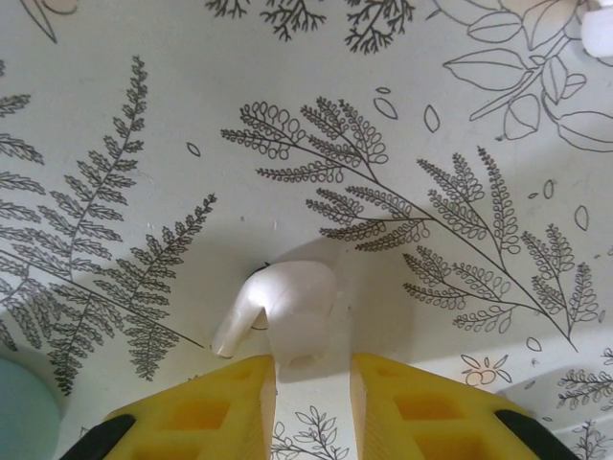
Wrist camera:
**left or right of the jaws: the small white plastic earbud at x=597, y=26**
Right.

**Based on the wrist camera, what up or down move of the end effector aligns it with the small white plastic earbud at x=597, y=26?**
Target offset 3.0 inches up.

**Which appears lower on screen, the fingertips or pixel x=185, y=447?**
In the image, pixel x=185, y=447 appears lower than the fingertips.

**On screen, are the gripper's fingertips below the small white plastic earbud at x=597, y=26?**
Yes.

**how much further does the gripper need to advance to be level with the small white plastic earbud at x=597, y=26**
The small white plastic earbud at x=597, y=26: 0.4 inches.

